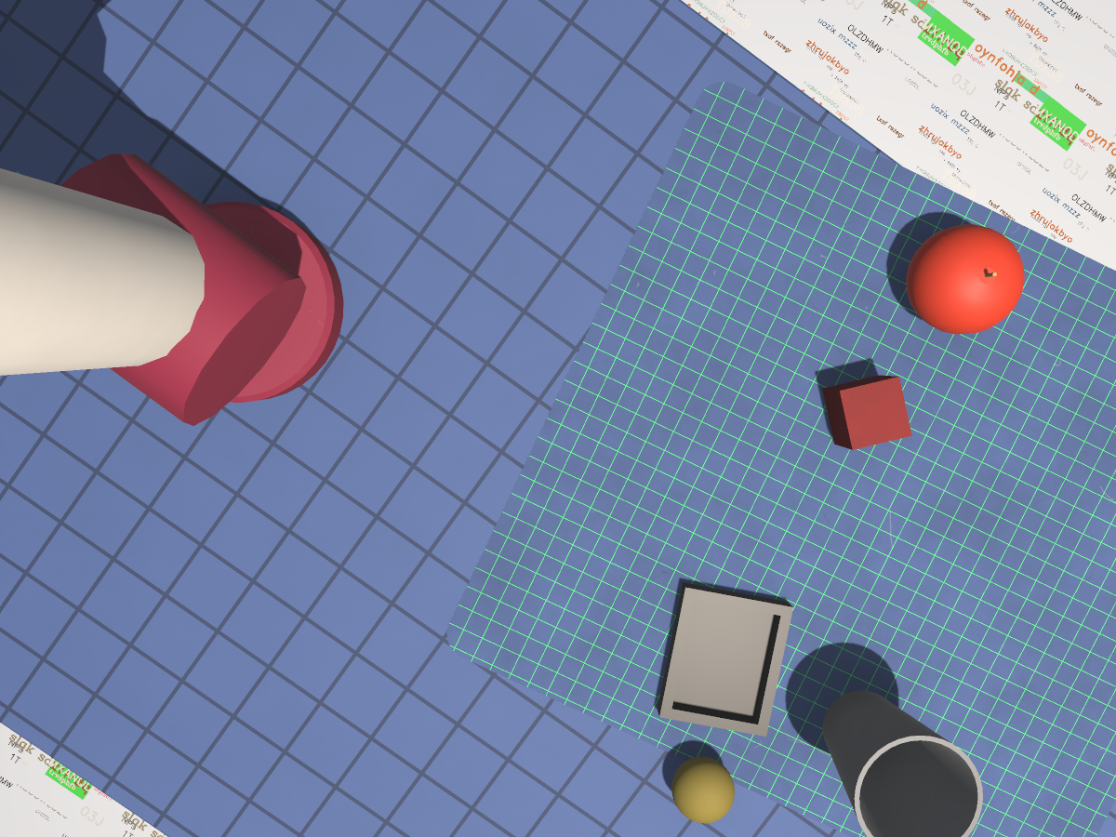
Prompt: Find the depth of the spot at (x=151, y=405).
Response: Estimated at 65.0 centimeters.

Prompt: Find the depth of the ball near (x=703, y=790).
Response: Estimated at 62.8 centimeters.

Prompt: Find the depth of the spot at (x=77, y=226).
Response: Estimated at 35.0 centimeters.

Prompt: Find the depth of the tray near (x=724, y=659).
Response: Estimated at 66.1 centimeters.

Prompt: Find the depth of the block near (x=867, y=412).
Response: Estimated at 61.3 centimeters.

